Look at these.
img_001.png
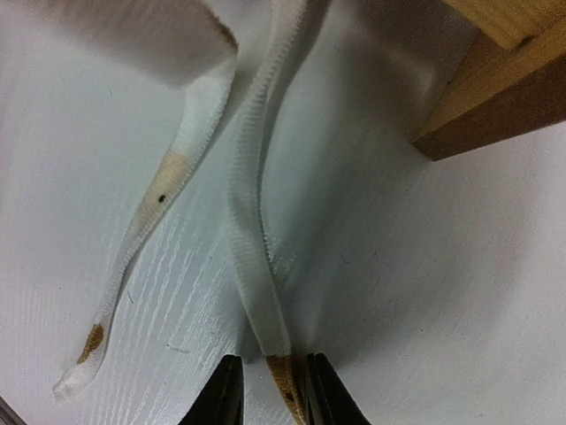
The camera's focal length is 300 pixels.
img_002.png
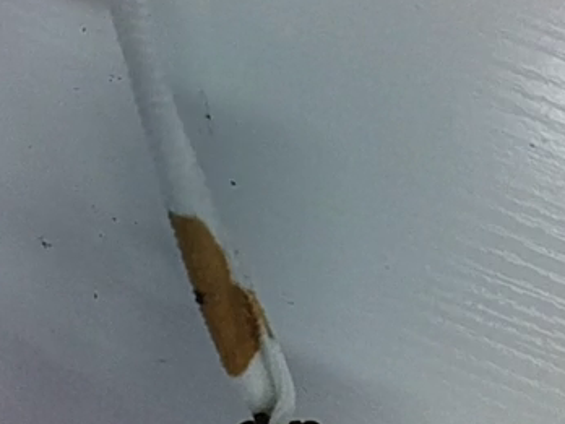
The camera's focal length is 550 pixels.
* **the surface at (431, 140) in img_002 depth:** 140 millimeters.
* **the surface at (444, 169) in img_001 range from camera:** 88 millimeters.
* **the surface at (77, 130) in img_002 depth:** 167 millimeters.
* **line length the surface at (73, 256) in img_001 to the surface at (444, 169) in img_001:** 146 millimeters.
